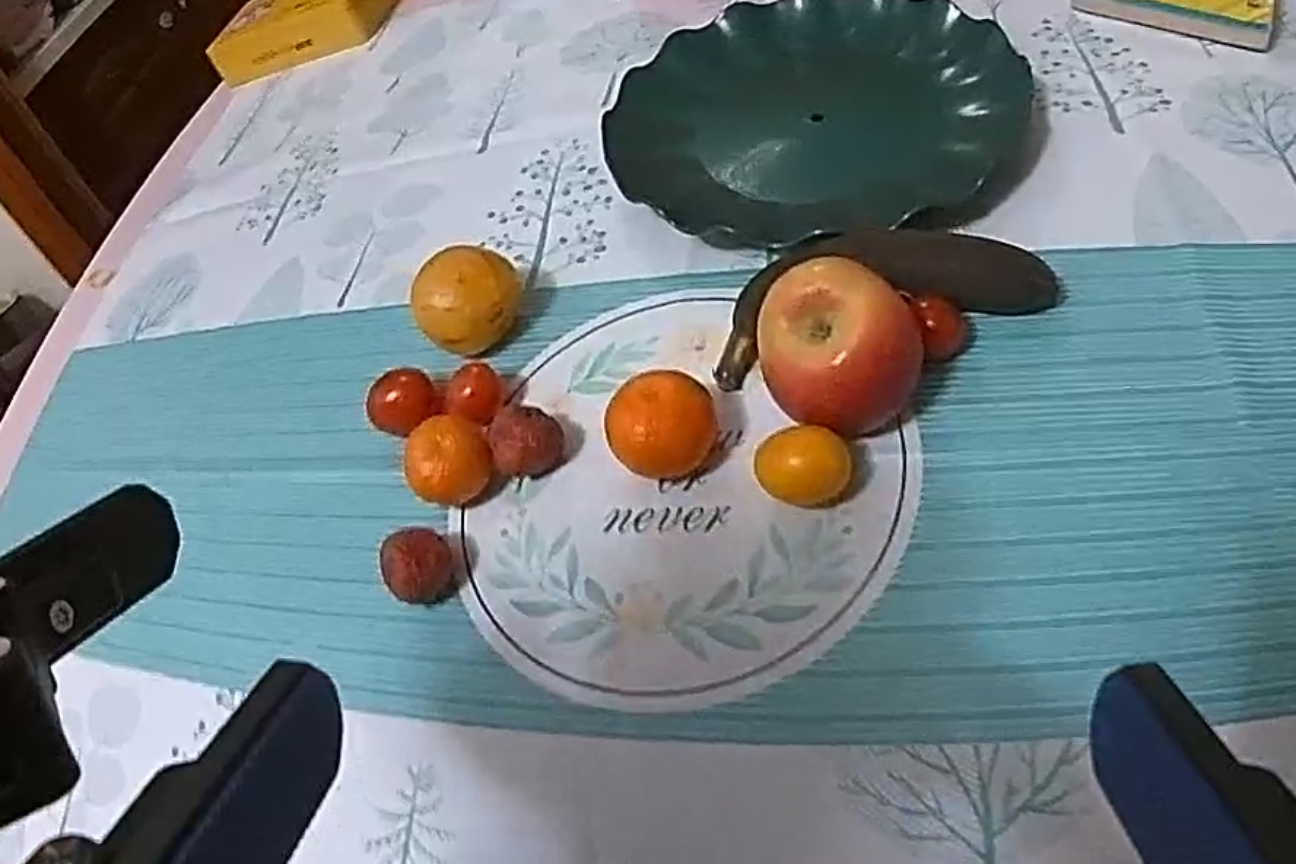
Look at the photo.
From the viewpoint of someone looking back toward the camera, is the red-yellow apple right of the brown rough-skinned fruit seen at <418, 559>?

No.

If tape were laid horizontally from the left edge of the picture, which would it reach using less tape, the red-yellow apple or the brown rough-skinned fruit seen at <418, 559>?

The brown rough-skinned fruit.

